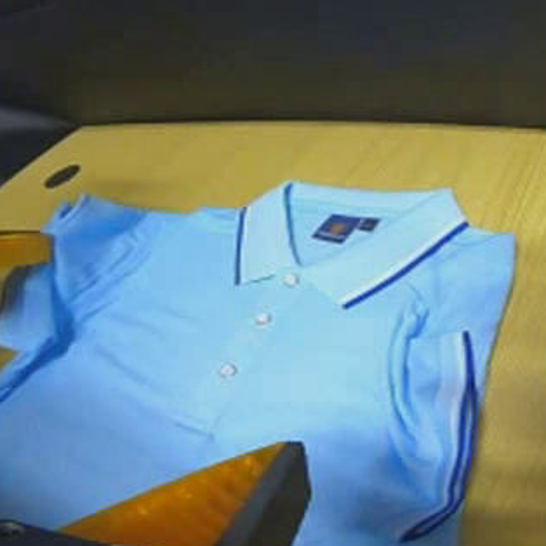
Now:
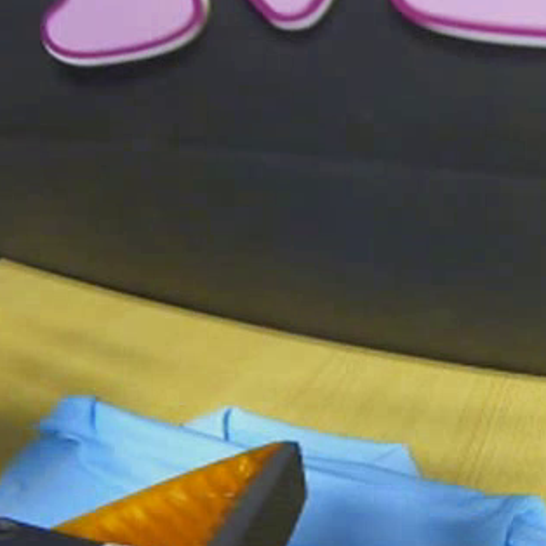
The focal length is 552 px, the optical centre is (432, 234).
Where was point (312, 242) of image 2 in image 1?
[337, 29]
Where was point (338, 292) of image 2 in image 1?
[371, 74]
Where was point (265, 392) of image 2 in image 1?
[322, 172]
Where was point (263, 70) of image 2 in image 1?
out of view
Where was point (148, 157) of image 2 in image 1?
out of view
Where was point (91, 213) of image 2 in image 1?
[151, 52]
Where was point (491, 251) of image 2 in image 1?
[485, 9]
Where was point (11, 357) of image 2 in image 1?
[99, 197]
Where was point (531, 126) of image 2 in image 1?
out of view
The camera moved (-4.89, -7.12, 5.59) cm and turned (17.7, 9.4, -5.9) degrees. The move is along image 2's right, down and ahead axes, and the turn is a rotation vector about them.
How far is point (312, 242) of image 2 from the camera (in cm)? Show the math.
Same point in image 1: (337, 29)
Lens distortion: too large to triangulate
Depth ~ 37.2 cm
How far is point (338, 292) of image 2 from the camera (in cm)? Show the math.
Same point in image 1: (371, 74)
Lens distortion: too large to triangulate
Depth ~ 41.2 cm
